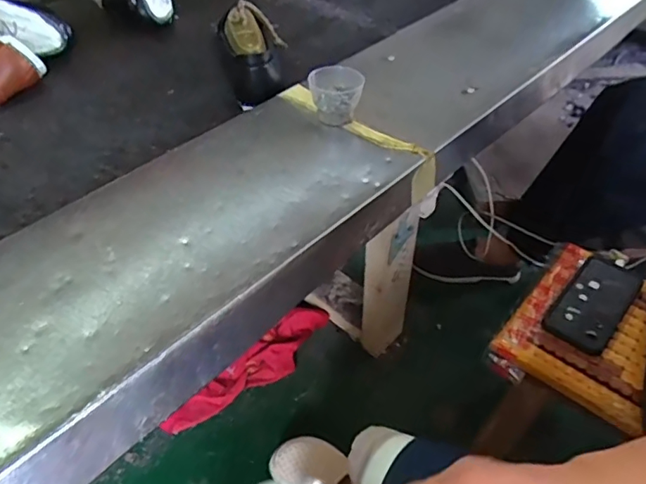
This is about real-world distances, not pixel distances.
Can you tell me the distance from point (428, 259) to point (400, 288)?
0.34m

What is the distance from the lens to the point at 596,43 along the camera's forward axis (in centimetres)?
81.2

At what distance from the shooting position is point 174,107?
738 millimetres

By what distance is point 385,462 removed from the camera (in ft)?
1.81

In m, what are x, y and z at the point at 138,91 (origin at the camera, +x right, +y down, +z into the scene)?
(-0.271, -0.223, 0.765)

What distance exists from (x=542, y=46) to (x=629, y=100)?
0.835 feet

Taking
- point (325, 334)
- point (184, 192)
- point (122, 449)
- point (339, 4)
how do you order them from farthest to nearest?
point (325, 334), point (339, 4), point (184, 192), point (122, 449)

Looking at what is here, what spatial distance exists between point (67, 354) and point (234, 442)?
744 millimetres

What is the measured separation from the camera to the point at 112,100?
0.74 m

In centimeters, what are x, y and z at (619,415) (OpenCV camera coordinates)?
(35.2, 20.6, 61.6)

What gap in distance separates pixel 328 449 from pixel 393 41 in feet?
2.47

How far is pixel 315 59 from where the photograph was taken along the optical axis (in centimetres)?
85.3

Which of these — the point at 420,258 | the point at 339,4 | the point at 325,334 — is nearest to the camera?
the point at 339,4

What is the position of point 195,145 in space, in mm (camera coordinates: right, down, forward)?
(-144, -110, 587)

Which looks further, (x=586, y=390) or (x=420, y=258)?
(x=420, y=258)

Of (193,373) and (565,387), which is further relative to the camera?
(565,387)

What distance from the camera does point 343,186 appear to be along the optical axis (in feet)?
1.77

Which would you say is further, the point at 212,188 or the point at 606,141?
the point at 606,141

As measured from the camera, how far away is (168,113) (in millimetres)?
726

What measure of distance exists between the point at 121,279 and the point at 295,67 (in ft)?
1.68

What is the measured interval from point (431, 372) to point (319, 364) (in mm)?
263

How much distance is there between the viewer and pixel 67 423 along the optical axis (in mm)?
366

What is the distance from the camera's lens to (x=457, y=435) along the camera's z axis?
1.16 m
